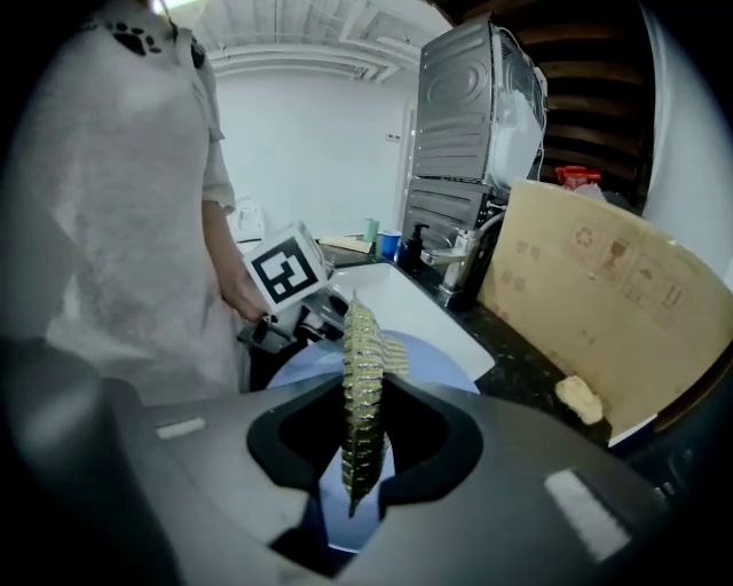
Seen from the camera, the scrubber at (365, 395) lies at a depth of 82 mm.
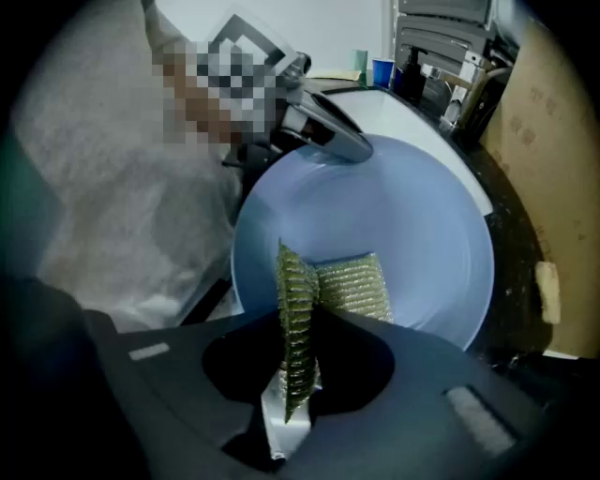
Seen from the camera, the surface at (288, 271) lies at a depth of 94 mm.
